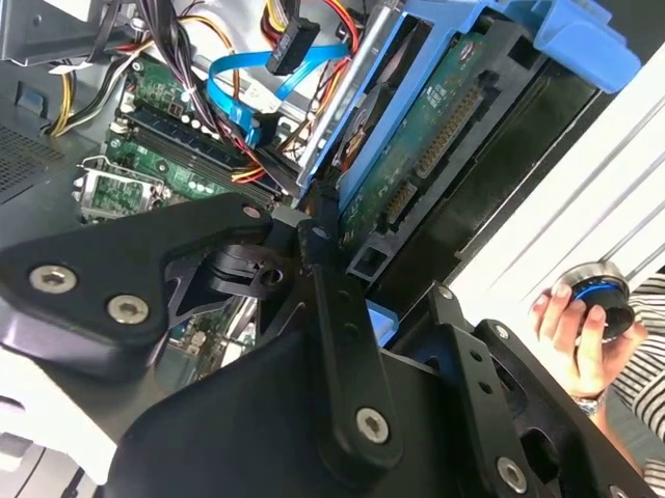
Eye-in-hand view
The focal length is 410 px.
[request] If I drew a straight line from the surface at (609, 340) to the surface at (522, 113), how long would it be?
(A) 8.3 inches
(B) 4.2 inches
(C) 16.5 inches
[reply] C
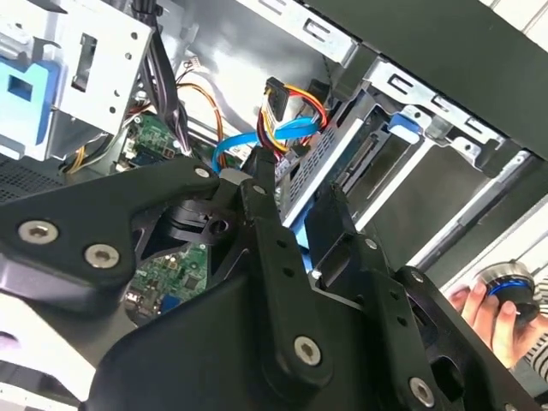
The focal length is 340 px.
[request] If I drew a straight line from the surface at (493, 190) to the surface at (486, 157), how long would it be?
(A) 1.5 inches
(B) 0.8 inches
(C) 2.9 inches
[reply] B
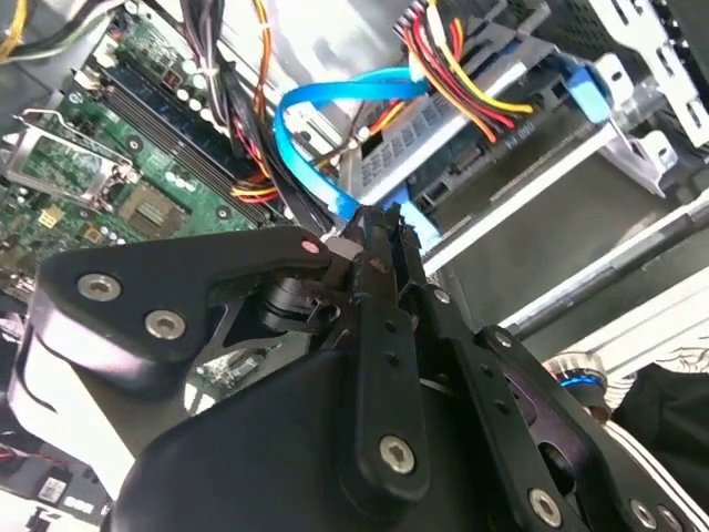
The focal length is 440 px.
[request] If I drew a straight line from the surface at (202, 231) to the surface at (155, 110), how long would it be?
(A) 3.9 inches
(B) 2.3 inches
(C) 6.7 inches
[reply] A
